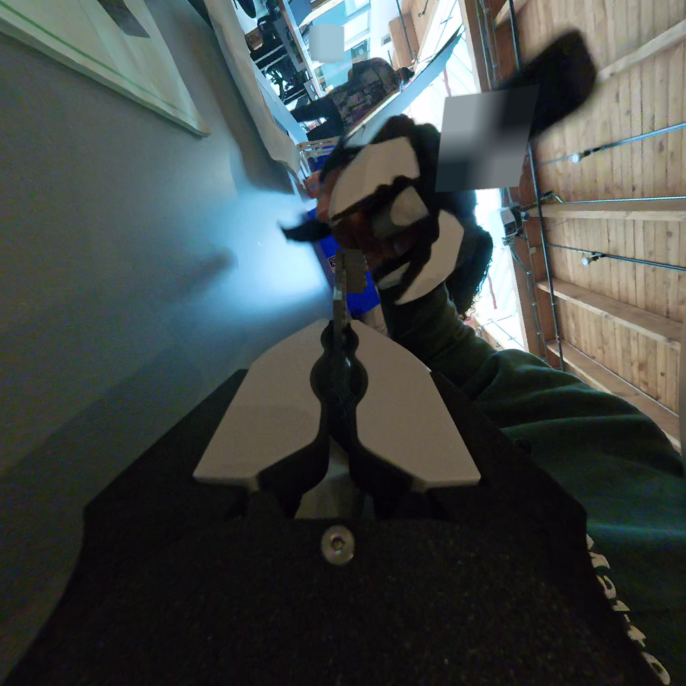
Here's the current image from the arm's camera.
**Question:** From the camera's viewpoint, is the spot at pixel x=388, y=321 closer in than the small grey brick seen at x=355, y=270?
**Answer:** no

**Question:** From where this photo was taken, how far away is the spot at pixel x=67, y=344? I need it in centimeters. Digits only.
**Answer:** 10.5

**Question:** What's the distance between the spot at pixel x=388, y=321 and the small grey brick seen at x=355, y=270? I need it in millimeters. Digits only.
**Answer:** 225

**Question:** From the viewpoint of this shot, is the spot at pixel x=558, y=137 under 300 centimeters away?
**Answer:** no

